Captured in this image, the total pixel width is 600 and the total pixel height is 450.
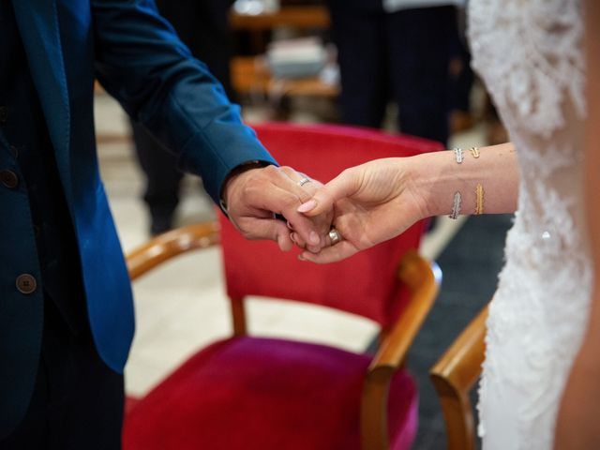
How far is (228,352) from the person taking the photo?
1396 mm

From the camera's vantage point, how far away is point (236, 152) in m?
0.96

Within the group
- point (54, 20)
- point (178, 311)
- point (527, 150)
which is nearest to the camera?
point (527, 150)

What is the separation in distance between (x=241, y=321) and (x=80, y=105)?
0.75 m

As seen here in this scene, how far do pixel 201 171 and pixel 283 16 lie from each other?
16.3ft

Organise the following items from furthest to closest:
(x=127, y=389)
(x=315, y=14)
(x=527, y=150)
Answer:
1. (x=315, y=14)
2. (x=127, y=389)
3. (x=527, y=150)

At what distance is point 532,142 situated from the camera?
0.51m

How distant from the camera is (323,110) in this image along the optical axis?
5.56 metres

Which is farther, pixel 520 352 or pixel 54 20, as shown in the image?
pixel 54 20

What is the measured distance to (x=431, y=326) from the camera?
230cm

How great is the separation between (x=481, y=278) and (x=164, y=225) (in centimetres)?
153

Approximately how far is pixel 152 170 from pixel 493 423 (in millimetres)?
2611

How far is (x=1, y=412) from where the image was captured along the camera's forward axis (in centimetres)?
85

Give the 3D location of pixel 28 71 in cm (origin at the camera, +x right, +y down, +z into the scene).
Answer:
(-35, -20, 81)

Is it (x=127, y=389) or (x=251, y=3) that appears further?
(x=251, y=3)

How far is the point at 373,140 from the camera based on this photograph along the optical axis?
1.21 meters

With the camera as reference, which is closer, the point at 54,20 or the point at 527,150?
the point at 527,150

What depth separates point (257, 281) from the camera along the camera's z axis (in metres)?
1.41

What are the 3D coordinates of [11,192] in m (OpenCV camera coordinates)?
(-0.36, -0.04, 0.79)

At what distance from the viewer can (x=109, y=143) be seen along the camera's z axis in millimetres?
4562

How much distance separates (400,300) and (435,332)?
104 centimetres

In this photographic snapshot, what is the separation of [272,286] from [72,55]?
699 millimetres

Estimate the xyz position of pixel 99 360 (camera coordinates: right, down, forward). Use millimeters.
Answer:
(-312, 211, 989)
